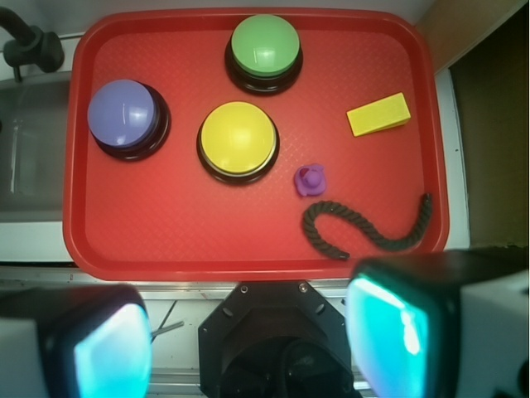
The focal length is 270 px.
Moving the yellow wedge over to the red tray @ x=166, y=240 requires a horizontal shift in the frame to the left.
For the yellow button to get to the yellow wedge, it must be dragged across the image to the right.
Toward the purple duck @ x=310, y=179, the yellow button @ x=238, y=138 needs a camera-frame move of 7.1 cm right, 4.0 cm down and 0.8 cm forward.
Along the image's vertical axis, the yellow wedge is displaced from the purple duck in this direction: up.
